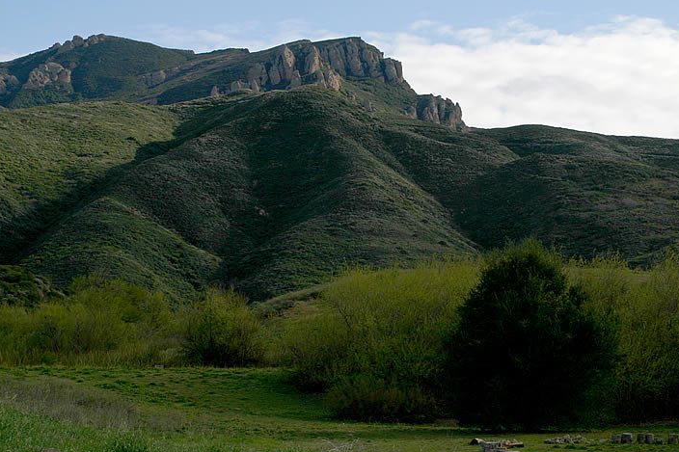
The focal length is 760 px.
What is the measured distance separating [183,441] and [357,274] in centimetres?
2146

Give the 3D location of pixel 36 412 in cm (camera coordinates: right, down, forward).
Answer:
(-688, 423, 1740)

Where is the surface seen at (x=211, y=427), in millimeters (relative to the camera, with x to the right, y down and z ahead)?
(-4108, 6493, 24416)

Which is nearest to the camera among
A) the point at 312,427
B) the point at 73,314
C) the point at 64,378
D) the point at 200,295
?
the point at 312,427

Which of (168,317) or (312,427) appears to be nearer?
(312,427)

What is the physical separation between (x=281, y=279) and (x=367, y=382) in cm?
3638

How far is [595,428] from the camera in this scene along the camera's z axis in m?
24.8

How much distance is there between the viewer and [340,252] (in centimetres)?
6895

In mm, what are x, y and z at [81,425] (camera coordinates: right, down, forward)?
(-5412, 4196, 16040)

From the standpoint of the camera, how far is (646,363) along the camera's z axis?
87.4 ft

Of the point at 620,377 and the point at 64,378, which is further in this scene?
the point at 64,378

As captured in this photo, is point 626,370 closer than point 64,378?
Yes

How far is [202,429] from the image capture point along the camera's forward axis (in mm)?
22453

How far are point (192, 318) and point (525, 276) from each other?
2593 cm

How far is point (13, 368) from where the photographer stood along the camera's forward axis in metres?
37.8

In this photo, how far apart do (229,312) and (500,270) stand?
73.6 ft

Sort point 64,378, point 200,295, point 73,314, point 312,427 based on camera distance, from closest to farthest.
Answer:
1. point 312,427
2. point 64,378
3. point 73,314
4. point 200,295

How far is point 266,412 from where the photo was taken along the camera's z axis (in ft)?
105

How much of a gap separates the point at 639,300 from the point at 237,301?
24770 millimetres

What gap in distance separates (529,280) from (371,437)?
23.9ft

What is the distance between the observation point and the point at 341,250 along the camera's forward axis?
69.5m

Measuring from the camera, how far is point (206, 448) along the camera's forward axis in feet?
45.8

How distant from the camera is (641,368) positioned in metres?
26.6
